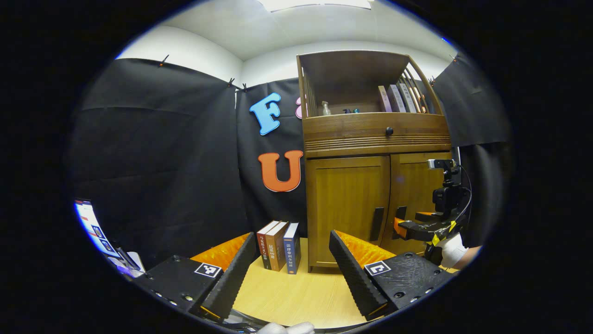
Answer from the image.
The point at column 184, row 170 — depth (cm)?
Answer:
62.1
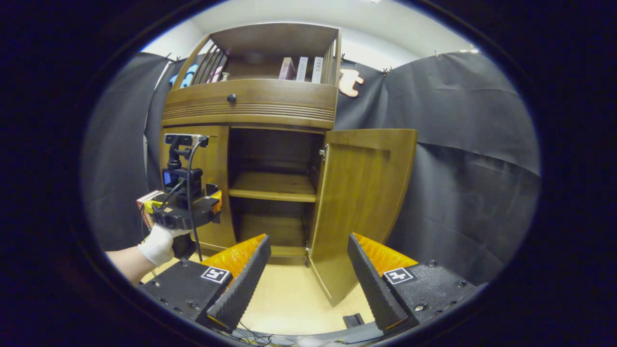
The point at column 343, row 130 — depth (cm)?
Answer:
29.8
